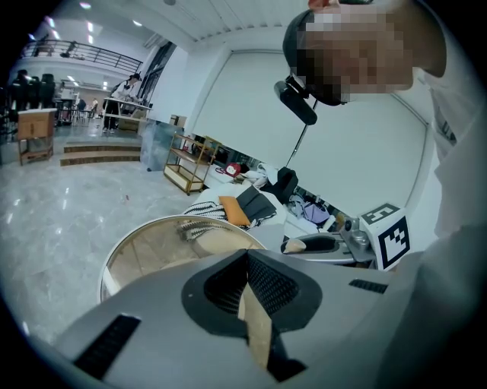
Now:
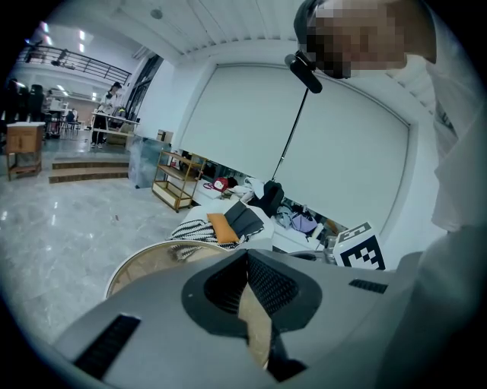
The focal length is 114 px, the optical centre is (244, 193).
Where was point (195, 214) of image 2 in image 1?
[207, 197]
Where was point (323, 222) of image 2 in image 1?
[334, 215]
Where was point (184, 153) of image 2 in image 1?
[197, 137]
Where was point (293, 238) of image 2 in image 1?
[304, 228]
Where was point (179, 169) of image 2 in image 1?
[192, 153]
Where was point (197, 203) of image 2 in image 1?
[208, 187]
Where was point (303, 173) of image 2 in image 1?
[318, 162]
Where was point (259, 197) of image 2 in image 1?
[273, 183]
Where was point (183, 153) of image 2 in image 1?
[196, 137]
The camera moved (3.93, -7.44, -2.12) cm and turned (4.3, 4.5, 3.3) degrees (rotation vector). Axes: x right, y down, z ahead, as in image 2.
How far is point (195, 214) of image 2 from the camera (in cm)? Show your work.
Same point in image 1: (207, 197)
Lens distortion: small
Without the rotation = (207, 197) rotated by (-4.3, -4.5, -3.3) degrees = (197, 208)
Disparity in y = 208 − 214 = -6 px, too small to triangulate
Estimated depth ≈ 107.5 cm
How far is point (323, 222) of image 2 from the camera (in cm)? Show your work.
Same point in image 1: (334, 215)
Lens distortion: too large to triangulate
Estimated depth ≈ 129.4 cm
